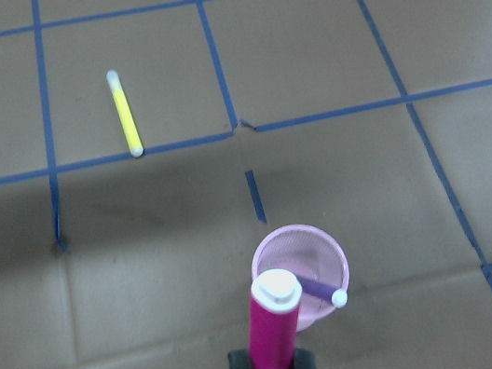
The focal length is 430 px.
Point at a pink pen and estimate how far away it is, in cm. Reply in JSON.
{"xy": [277, 288], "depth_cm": 12.9}
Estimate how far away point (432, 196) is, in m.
0.54
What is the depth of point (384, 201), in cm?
53.5
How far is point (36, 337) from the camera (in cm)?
46.5
